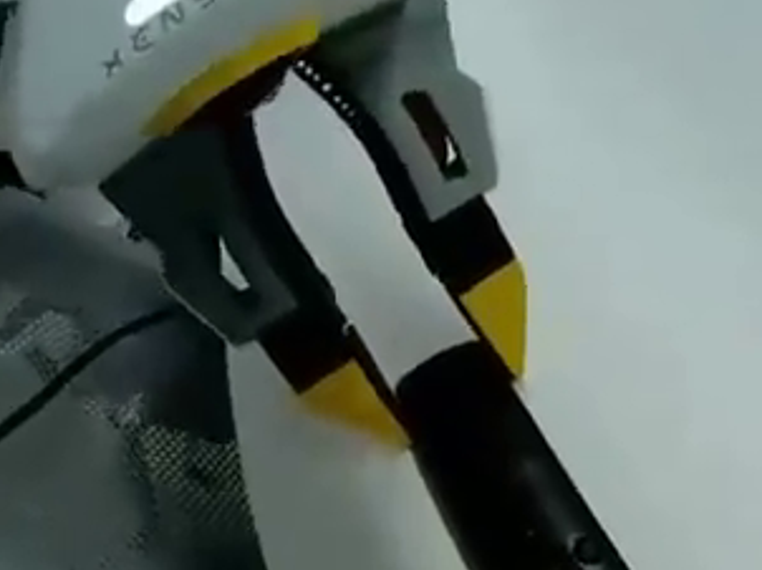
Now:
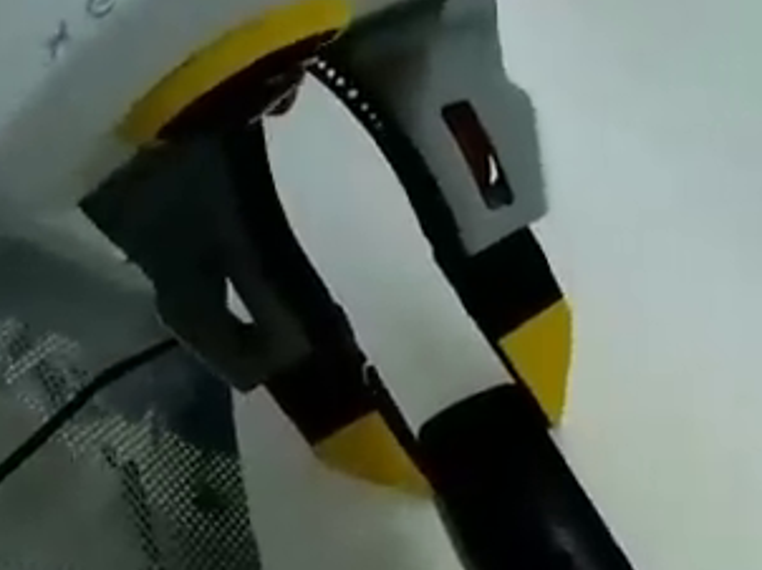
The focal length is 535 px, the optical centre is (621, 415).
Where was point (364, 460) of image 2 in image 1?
[345, 404]
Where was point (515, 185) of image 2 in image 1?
[469, 160]
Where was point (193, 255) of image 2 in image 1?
[193, 225]
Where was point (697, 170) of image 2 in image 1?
[662, 143]
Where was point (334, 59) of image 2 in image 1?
[311, 59]
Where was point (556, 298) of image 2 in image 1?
[509, 259]
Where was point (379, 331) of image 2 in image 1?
[357, 290]
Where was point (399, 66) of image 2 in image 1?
[366, 64]
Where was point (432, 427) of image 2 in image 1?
[408, 383]
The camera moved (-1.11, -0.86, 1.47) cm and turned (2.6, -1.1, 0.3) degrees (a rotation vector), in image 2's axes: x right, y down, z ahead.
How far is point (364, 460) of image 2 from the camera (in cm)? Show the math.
In image 1: (345, 404)
Lens distortion: too large to triangulate
Depth by eye ≈ 13.6 cm
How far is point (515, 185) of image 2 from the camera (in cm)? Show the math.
In image 1: (469, 160)
Lens distortion: too large to triangulate
Depth by eye ≈ 10.9 cm
